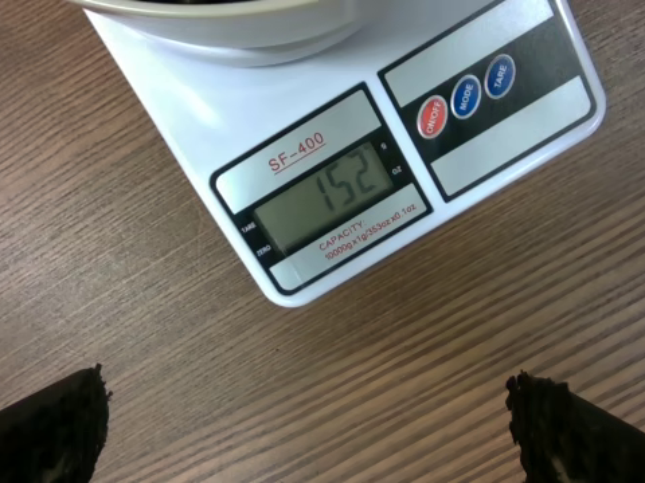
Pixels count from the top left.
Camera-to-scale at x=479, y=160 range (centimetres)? 16.6 cm.
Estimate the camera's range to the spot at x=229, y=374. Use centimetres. 19.2 cm.
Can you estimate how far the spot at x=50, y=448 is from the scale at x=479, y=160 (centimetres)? 15.6 cm.
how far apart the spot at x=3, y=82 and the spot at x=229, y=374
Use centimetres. 15.5 cm.
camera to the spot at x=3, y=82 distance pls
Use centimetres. 17.8 cm.
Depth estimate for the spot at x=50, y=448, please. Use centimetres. 7.7 cm.
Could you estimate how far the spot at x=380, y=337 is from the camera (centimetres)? 19.1 cm.
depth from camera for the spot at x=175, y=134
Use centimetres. 15.8 cm.
